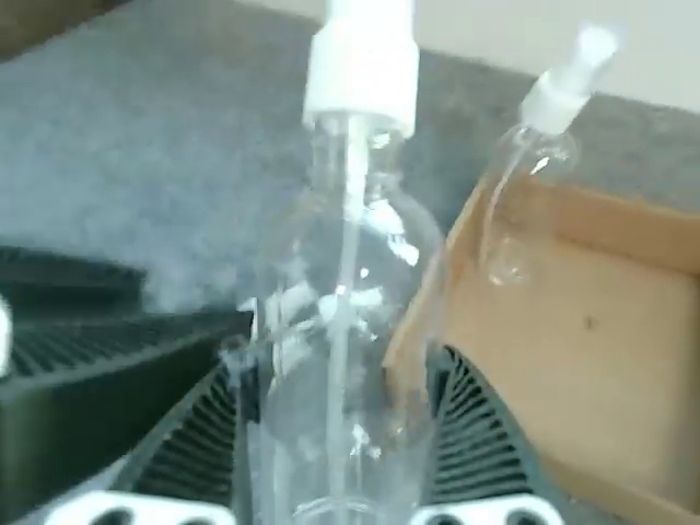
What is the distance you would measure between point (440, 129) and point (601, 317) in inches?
7.63

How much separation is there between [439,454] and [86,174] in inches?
15.62

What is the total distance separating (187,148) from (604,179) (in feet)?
1.045

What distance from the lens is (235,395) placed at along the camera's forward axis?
0.343ft

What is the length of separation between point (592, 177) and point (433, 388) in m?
0.288

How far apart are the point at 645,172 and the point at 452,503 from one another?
33.4 cm

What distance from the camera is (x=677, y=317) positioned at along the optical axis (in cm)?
26.8

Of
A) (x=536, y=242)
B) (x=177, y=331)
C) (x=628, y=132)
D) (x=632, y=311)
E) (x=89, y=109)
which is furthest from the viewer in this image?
(x=89, y=109)

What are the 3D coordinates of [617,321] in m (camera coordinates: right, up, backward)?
(0.140, -0.032, -0.271)

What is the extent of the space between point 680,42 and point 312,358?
0.381 meters

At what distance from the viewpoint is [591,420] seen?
0.785 ft

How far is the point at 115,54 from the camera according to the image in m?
0.516

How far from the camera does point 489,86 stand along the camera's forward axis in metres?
0.422

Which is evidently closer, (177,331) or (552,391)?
(177,331)

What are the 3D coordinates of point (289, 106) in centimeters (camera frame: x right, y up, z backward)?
(-6.4, 13.6, -42.9)

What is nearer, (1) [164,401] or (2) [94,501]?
(2) [94,501]

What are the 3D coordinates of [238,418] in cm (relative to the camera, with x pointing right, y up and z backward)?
(-2.5, -3.1, -9.8)

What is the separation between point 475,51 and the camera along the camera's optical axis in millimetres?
446

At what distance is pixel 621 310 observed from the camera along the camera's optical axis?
27.5cm

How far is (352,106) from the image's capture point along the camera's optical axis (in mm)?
99

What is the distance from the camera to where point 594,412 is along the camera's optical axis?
0.793 feet

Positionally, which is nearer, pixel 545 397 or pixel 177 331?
pixel 177 331

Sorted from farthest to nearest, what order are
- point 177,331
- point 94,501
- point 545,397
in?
point 545,397, point 177,331, point 94,501
